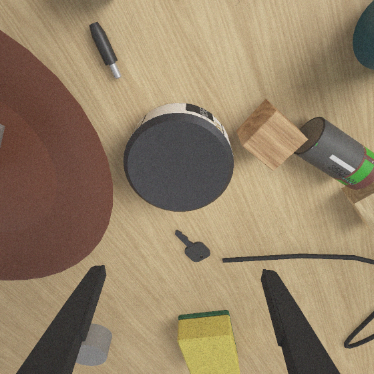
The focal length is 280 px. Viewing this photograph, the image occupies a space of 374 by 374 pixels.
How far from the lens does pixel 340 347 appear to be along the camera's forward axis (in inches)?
15.56

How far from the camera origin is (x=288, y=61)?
0.20 meters

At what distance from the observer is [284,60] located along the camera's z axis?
202 mm

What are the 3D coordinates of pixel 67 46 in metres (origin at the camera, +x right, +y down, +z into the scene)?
(-0.086, -0.101, 0.201)

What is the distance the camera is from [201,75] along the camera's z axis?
0.21m

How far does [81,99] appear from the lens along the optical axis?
0.722 ft

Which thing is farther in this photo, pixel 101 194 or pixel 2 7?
pixel 101 194

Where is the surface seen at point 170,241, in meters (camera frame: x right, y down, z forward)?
(-0.017, 0.058, 0.297)

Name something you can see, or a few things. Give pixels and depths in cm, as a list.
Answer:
- block (270, 135): 19.8 cm
- sponge (208, 342): 33.3 cm
- battery (337, 153): 20.5 cm
- key (194, 248): 29.8 cm
- can (179, 157): 20.6 cm
- plug (105, 48): 19.2 cm

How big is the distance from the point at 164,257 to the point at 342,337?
0.28 meters

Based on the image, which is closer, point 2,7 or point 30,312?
point 2,7

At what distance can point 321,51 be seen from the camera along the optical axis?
0.652ft

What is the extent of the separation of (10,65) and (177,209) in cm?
15.9

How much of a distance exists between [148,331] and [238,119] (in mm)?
315

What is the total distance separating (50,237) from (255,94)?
0.24 m

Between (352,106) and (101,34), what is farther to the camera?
(352,106)

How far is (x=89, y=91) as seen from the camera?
8.54 inches

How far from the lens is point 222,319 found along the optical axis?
0.34 metres
